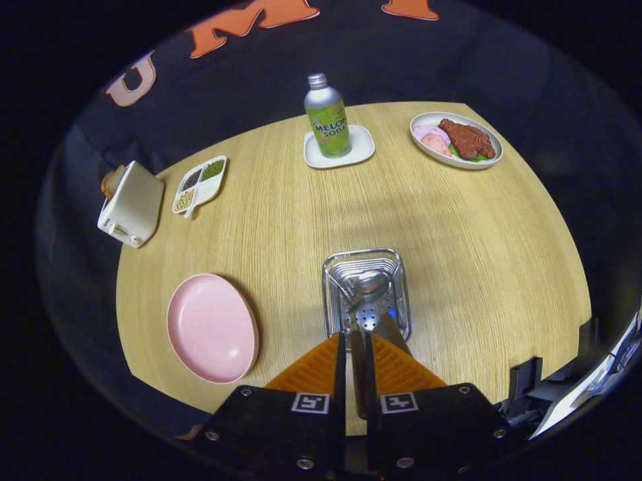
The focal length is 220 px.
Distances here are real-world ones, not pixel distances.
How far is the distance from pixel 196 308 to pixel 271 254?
0.180 metres

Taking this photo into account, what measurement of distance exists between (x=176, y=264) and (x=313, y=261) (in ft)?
1.027

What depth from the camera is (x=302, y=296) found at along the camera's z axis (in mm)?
294

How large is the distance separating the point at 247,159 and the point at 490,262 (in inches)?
22.09

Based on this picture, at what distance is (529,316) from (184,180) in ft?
2.667

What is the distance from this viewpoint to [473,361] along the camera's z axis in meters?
0.184

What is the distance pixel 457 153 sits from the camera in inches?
12.88

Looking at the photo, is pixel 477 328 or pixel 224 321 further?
pixel 224 321

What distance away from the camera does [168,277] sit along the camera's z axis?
0.382 meters

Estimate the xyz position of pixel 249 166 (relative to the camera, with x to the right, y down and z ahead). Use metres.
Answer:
(-0.175, -0.199, 0.473)

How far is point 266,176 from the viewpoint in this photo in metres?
0.435

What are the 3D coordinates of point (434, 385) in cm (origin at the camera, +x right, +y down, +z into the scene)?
(4.7, 7.5, 6.7)

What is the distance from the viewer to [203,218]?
42.8 centimetres

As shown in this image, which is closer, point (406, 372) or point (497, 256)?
point (406, 372)

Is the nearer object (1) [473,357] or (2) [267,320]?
(1) [473,357]

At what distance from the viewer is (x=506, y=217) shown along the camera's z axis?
25.7 centimetres

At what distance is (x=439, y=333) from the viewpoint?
21.9 cm
